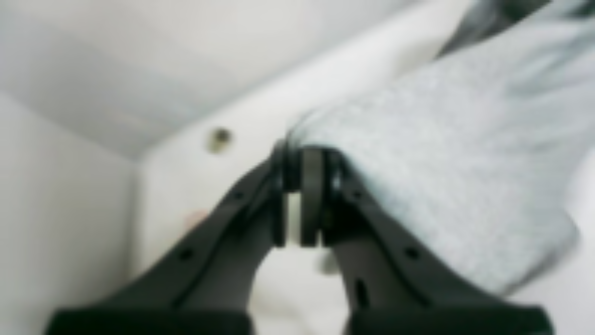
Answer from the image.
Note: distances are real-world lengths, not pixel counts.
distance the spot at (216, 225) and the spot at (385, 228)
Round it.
0.05m
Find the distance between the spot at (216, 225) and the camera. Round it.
0.07m
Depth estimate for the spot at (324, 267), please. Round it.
0.36m
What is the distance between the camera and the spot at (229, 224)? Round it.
0.07m
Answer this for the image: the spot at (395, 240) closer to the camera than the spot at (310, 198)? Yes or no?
yes
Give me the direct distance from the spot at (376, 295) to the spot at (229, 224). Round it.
0.05m
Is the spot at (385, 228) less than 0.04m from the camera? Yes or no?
no
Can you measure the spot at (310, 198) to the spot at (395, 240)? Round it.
0.03m
